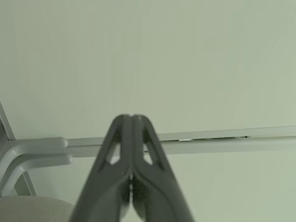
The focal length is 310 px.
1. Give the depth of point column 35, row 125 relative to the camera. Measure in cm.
88.7cm.
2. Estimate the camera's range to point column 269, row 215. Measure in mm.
Maybe 1113mm.
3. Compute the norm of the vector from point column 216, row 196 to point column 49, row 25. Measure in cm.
They're about 74.8cm apart.
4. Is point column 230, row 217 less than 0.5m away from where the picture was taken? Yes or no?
no
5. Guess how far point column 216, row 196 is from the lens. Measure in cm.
It's 105.8cm away.
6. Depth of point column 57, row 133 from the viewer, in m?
I'd estimate 0.905m.
